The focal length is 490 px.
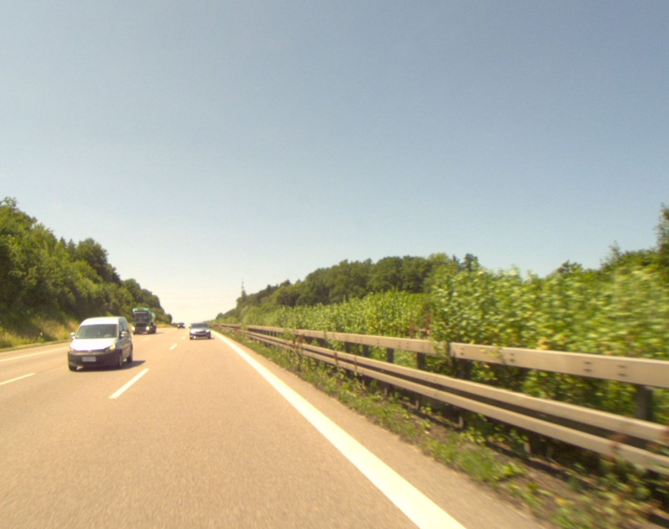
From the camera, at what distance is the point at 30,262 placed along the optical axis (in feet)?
175

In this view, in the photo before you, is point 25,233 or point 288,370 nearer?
point 288,370

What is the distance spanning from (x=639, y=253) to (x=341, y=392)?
32.8 meters

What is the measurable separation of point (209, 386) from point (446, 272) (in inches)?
2016

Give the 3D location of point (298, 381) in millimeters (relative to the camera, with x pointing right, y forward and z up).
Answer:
(-980, 12512, -2989)

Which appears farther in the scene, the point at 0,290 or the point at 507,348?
the point at 0,290

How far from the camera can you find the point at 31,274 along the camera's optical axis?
162ft

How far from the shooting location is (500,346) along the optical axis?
604 cm

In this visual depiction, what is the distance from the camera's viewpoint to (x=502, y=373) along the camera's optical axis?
5.60 meters

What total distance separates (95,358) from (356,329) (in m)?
8.33

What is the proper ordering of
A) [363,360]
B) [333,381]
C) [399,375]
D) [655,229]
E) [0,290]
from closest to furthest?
[399,375], [363,360], [333,381], [655,229], [0,290]

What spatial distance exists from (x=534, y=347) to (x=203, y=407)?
226 inches

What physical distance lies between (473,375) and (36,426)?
258 inches

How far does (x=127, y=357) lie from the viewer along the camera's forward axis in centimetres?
1658

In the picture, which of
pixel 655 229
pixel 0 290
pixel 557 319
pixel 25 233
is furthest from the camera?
pixel 25 233

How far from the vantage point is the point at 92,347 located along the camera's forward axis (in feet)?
48.3

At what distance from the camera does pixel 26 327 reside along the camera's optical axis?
41.9 metres

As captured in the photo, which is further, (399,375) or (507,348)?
(399,375)

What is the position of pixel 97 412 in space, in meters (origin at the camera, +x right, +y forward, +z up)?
(-4.37, 8.17, -2.71)

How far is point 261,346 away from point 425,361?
1841cm

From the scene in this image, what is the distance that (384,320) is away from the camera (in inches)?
563

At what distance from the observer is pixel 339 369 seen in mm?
10904

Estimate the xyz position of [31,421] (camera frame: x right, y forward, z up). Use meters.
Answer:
(-5.16, 7.26, -2.66)
